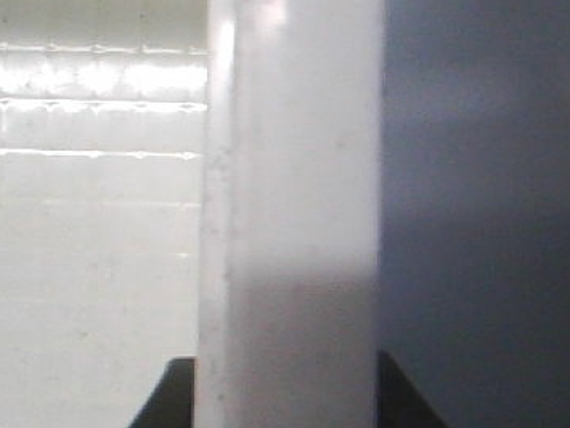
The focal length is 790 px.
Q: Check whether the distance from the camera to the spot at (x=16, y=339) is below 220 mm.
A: no
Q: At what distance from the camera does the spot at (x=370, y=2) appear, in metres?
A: 0.080 m
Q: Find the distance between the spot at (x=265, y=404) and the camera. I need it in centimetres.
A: 7.9 cm
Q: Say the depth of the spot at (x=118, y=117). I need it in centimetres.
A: 28.8 cm
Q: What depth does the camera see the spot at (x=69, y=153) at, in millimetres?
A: 284 mm
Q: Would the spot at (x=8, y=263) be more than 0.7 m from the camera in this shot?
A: no
